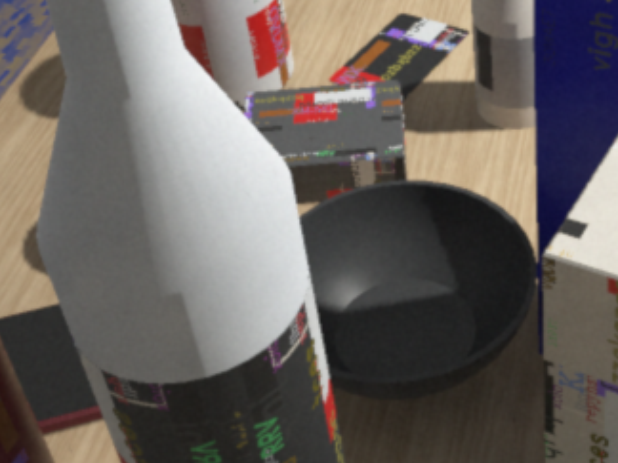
[request] Is pixel [409, 170] nearer than 0.3 meters to the camera or not?
A) No B) Yes
[reply] A)
[request] Which has more distance from the camera: the card located at [401, 54] or pixel [308, 145]?
A) pixel [308, 145] B) the card located at [401, 54]
[reply] B)
[request] camera to the bottle located at [506, 33] distance pls
A) 1.03 meters B) 1.78 meters C) 0.60 meters
[reply] C)
[request] I want to know how far the bottle located at [506, 33] is from pixel [308, 145].
A) 0.06 meters B) 0.12 meters C) 0.26 meters D) 0.03 meters
[reply] B)
